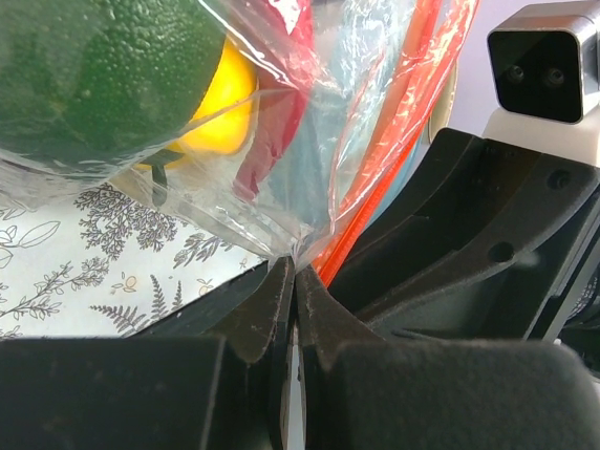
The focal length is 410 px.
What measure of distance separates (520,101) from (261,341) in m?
0.17

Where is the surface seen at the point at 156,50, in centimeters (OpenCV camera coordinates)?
(-2.5, -3.0, 7.0)

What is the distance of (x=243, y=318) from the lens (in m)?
0.09

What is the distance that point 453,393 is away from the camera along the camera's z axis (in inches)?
1.20

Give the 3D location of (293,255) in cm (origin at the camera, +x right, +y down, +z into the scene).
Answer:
(-0.2, 1.0, 14.1)

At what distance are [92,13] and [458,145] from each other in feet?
0.52

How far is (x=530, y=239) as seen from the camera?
0.14 m

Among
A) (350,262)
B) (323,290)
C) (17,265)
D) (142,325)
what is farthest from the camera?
(142,325)

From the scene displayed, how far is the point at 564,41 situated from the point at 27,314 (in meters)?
0.26

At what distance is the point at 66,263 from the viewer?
0.21 metres

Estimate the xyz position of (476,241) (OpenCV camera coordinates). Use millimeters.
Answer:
(65, 6, 150)

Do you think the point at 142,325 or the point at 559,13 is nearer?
the point at 559,13

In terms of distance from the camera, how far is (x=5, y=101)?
6.4cm

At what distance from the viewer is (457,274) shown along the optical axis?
0.474 feet

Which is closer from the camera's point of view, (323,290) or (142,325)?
(323,290)

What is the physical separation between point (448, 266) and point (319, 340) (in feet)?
0.29

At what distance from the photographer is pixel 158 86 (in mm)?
74

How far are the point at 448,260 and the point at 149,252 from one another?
184 mm

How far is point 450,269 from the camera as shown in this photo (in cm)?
14.7

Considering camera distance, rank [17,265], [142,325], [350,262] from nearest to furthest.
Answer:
[350,262]
[17,265]
[142,325]

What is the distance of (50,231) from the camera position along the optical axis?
0.650 ft

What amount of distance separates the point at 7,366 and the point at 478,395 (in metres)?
0.04

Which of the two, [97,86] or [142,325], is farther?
[142,325]
